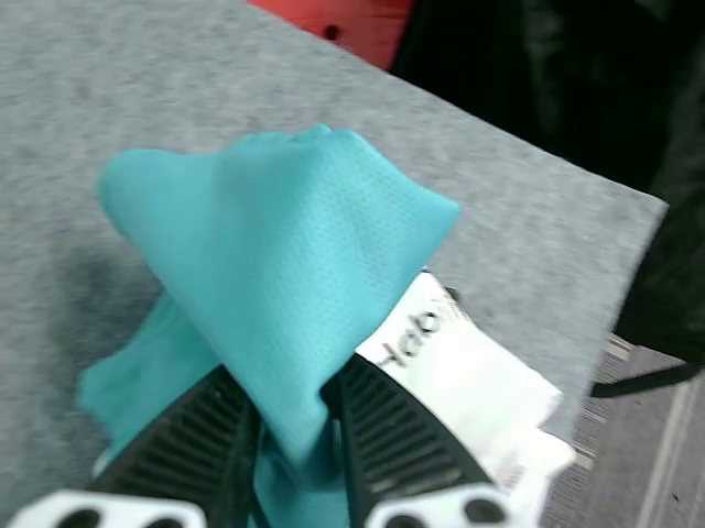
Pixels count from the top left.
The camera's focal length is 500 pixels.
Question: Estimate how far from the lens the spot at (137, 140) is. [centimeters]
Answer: approximately 33.5 cm

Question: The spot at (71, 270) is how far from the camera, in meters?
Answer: approximately 0.315 m

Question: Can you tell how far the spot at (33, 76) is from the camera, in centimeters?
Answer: approximately 34.3 cm

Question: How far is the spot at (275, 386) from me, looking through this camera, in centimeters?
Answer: approximately 11.1 cm

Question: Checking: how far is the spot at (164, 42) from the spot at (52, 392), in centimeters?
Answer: approximately 24.1 cm

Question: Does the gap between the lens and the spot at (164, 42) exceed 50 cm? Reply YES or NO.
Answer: NO

